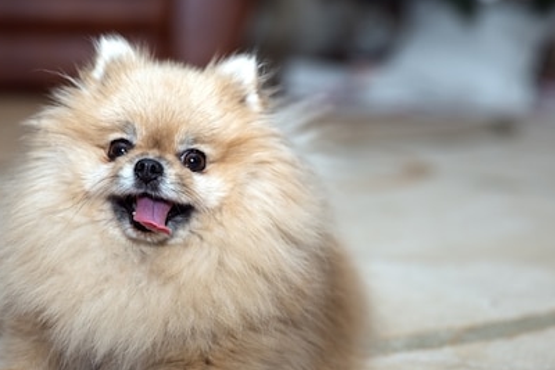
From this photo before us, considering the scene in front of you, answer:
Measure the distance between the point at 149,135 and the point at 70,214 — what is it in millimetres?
155

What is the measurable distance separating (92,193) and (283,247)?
0.90 feet

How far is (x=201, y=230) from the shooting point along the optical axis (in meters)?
1.39

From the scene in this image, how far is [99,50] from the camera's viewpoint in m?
1.53

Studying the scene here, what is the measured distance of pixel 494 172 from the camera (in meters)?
3.42

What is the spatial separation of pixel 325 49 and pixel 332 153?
2022mm

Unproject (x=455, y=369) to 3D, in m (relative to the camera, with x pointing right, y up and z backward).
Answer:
(0.28, -0.29, -1.57)

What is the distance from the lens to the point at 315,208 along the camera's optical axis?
1.46 m

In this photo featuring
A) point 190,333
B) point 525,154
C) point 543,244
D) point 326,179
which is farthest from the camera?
point 525,154

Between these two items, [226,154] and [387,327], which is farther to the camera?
[387,327]

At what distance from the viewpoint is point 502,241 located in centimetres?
251

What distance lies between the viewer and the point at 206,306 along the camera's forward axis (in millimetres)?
1359

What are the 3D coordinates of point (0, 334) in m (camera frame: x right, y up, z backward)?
(-0.40, -0.21, -1.46)

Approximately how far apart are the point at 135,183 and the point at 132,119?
4.2 inches

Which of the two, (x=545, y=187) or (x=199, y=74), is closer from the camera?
(x=199, y=74)

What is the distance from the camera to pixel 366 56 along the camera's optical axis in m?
5.39

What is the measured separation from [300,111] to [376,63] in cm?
368

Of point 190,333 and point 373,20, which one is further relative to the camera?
point 373,20

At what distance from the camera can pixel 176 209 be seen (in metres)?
1.40

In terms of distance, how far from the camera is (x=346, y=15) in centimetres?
537

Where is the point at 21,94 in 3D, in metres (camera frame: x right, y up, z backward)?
(-1.19, 0.42, -4.76)

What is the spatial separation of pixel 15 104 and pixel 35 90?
400mm

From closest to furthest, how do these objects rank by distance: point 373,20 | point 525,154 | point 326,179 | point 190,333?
1. point 190,333
2. point 326,179
3. point 525,154
4. point 373,20
